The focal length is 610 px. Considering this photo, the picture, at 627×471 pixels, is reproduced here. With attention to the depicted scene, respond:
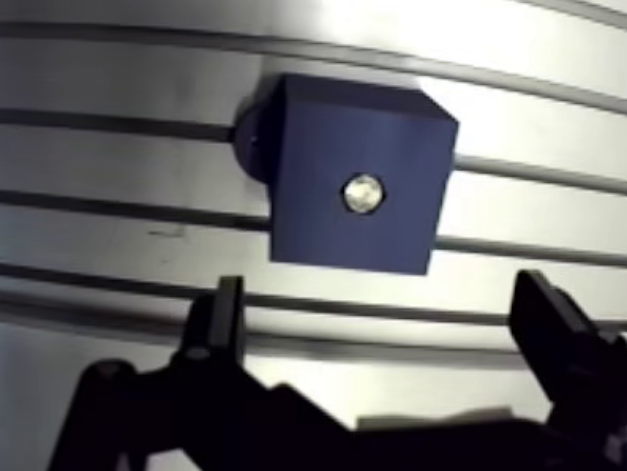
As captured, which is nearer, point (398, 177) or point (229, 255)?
point (398, 177)

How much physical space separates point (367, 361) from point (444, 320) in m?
0.06

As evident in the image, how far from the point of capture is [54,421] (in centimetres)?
38.0

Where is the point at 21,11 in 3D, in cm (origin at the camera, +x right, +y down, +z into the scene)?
(-15.4, -11.9, 27.9)

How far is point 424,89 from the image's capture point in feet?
1.03

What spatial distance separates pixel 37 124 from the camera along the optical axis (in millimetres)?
309

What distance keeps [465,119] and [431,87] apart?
26 millimetres

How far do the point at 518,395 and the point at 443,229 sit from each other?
14.3 centimetres

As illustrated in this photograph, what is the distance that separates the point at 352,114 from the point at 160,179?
0.425 ft

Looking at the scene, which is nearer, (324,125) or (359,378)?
(324,125)

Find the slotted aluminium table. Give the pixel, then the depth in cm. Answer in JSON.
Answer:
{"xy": [3, 76], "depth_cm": 29.4}

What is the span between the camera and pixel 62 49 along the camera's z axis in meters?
0.29

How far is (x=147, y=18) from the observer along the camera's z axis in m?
0.29

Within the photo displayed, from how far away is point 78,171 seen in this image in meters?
0.32

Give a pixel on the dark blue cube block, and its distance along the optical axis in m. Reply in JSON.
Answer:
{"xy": [359, 173], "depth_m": 0.257}

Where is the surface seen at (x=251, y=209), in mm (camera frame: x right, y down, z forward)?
(-34, -14, 337)

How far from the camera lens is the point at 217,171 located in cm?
32.7

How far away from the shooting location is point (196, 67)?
0.30 m

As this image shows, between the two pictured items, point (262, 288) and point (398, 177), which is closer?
point (398, 177)
